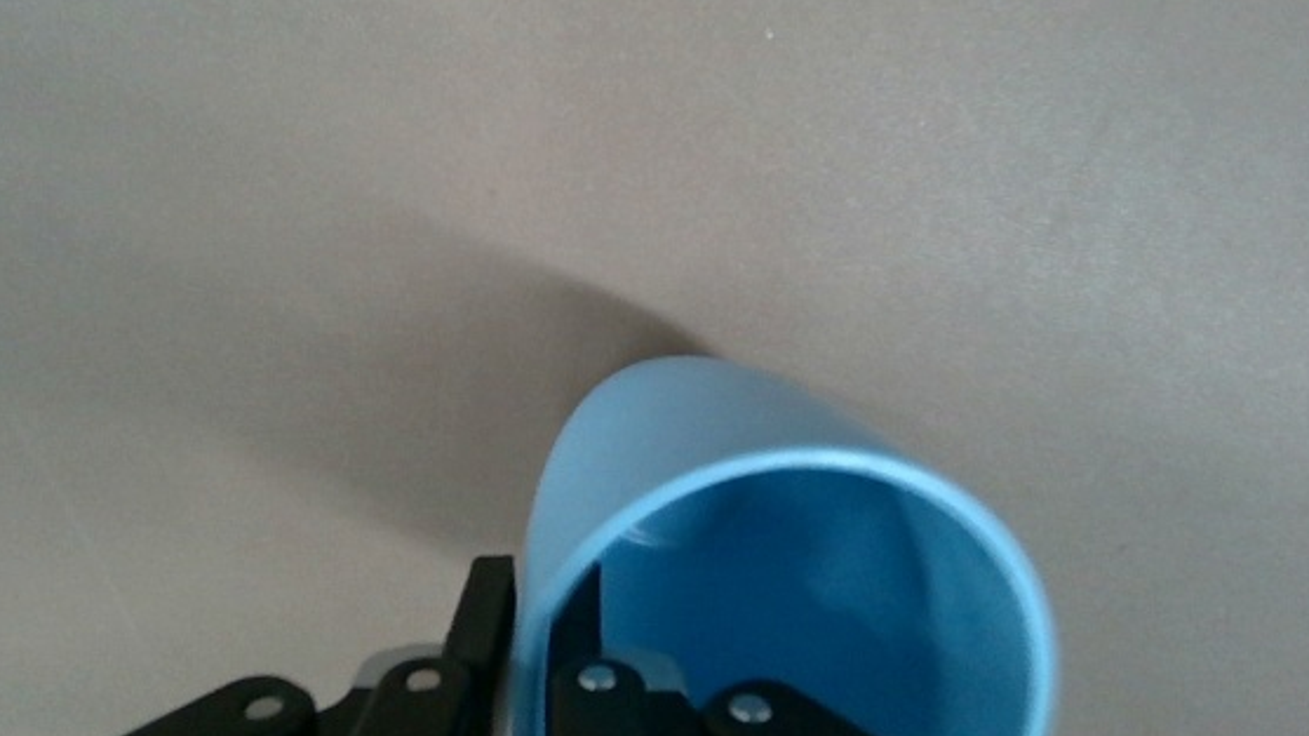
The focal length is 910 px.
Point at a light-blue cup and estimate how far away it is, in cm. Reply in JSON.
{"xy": [762, 542], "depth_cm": 21.6}
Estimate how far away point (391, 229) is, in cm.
20.9
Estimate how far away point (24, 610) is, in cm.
22.9
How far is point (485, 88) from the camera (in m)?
0.202
